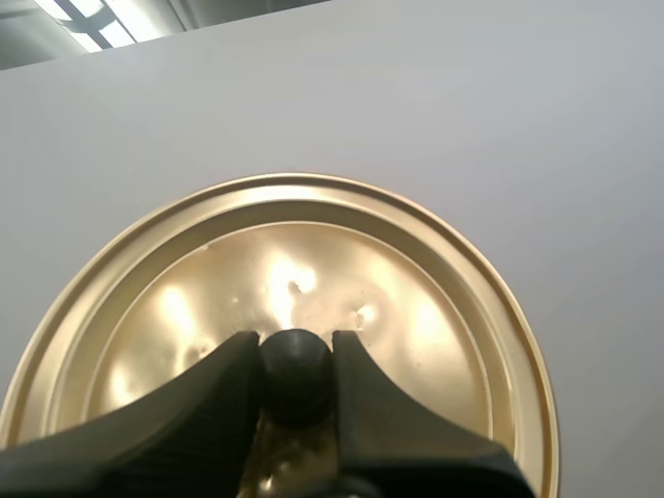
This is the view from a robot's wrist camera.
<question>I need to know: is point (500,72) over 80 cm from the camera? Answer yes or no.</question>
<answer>no</answer>
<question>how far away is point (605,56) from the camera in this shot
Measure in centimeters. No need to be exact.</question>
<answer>41 cm</answer>
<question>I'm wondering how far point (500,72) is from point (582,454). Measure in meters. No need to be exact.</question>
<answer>0.40 m</answer>
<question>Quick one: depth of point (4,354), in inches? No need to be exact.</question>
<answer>14 in</answer>
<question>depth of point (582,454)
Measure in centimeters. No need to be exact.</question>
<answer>40 cm</answer>
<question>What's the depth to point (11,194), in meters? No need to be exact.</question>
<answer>0.39 m</answer>
